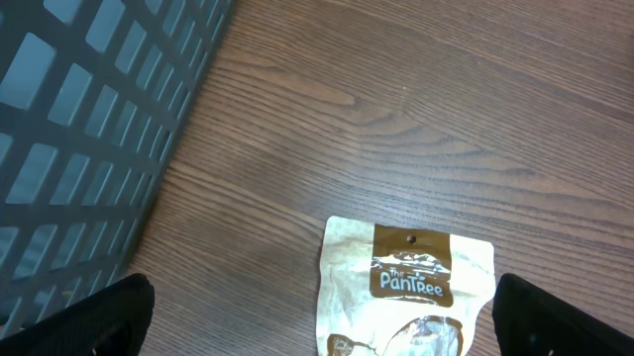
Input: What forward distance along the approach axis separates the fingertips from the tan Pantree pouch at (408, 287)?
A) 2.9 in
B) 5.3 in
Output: B) 5.3 in
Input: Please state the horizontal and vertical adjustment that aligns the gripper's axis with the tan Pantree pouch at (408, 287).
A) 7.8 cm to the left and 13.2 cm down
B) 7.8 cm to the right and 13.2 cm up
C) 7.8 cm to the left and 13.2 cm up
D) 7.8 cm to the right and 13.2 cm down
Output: D) 7.8 cm to the right and 13.2 cm down
